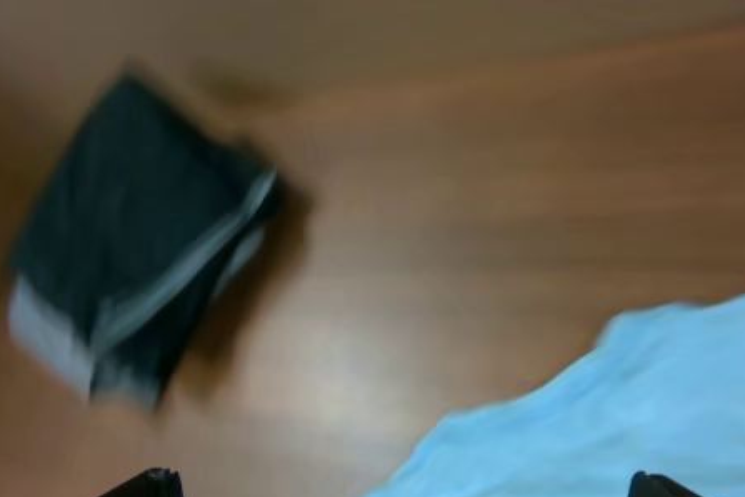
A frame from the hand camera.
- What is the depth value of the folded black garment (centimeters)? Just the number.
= 51.5
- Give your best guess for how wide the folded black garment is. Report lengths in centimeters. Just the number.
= 20.4
